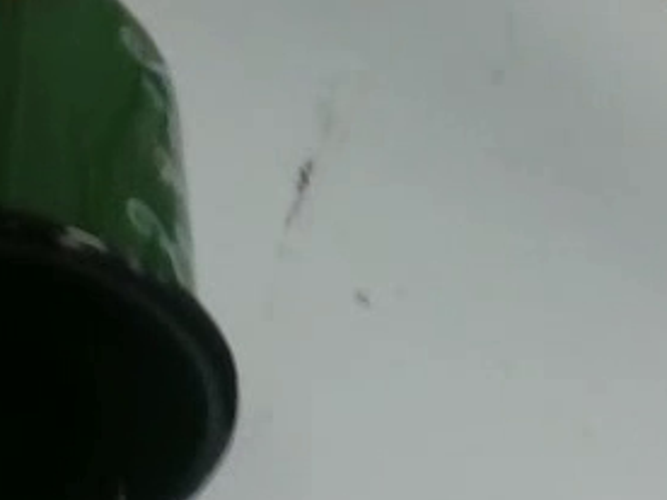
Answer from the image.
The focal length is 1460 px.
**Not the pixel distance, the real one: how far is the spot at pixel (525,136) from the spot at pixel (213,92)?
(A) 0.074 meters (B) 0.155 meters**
B

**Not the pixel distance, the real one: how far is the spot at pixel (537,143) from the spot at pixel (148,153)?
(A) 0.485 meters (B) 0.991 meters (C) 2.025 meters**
A

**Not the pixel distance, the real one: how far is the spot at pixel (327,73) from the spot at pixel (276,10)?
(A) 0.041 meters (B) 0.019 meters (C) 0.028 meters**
A

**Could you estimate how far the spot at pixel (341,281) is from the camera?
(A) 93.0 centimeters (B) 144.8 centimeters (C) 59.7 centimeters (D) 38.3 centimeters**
C

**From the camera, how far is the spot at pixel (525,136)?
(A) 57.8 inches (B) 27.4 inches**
B

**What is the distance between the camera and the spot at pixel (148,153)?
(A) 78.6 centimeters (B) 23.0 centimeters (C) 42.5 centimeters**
B

